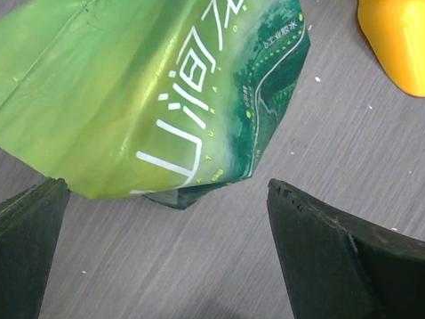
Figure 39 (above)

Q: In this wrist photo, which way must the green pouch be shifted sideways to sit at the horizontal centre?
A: Right.
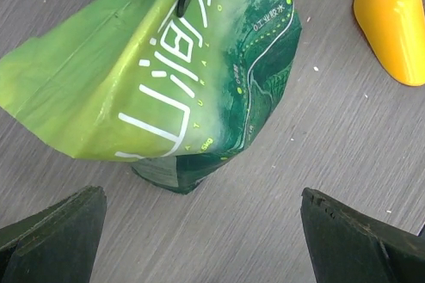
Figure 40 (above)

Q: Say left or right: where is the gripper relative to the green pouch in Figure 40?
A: Right.
